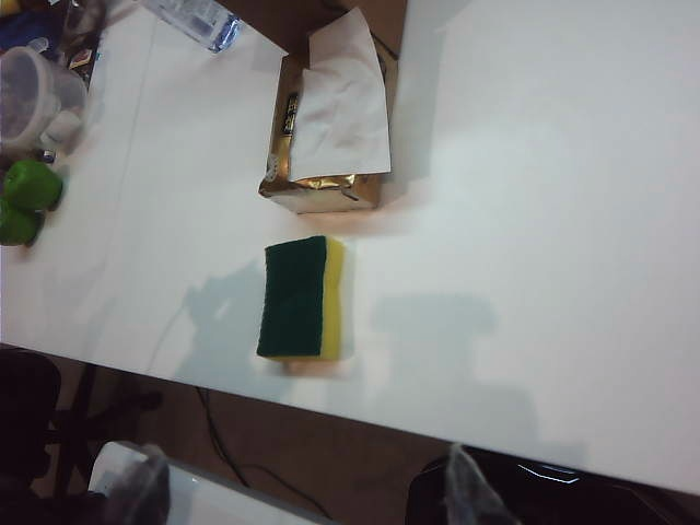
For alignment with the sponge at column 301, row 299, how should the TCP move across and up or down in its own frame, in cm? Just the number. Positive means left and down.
+4.4, +16.6

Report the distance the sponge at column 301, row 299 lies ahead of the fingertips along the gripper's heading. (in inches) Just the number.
11.0

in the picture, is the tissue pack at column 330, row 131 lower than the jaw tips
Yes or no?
No

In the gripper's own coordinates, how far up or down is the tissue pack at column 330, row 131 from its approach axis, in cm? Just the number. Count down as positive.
+3.9

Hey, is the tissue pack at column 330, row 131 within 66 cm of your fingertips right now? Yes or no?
Yes

